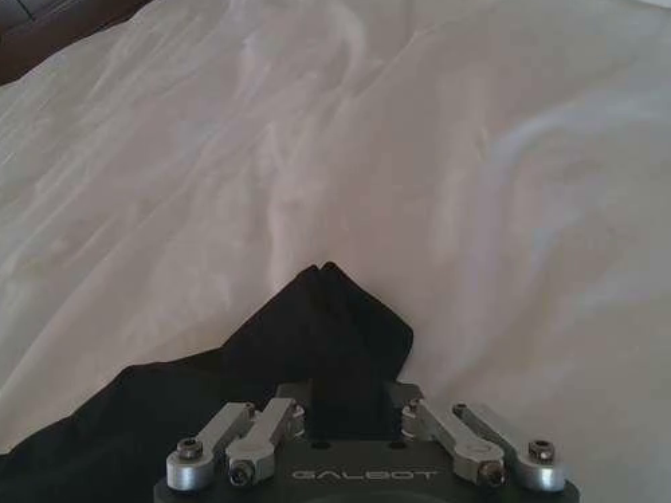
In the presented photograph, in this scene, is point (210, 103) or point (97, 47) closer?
point (210, 103)

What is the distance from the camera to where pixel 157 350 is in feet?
1.032

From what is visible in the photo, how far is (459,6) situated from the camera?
18.84 inches

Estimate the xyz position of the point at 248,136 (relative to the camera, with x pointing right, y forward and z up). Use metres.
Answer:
(-0.078, 0.474, 0.103)

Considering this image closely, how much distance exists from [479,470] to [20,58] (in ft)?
10.499

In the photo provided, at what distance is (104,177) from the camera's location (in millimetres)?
543

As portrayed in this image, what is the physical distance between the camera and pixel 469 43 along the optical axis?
0.391 meters

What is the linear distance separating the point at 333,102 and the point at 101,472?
0.969 feet

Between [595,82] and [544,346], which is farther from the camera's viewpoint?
[595,82]

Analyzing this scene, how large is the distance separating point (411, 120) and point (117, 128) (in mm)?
423

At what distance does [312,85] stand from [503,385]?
0.359 metres

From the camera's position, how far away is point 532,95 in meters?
0.321

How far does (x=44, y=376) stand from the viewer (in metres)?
0.344

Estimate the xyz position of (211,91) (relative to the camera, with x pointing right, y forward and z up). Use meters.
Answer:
(-0.141, 0.601, 0.181)

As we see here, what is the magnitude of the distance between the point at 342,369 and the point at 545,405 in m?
0.081

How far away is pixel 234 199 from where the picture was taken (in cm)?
40.0

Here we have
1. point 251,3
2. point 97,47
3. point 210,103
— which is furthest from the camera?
point 97,47

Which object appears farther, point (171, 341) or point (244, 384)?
point (171, 341)

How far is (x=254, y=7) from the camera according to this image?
758 mm

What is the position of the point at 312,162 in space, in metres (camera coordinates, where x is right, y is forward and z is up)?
(-0.016, 0.369, 0.061)

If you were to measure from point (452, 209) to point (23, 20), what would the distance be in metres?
3.007

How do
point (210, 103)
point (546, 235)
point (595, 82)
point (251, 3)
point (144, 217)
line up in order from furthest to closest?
point (251, 3)
point (210, 103)
point (144, 217)
point (595, 82)
point (546, 235)

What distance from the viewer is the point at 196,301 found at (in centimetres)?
33.2
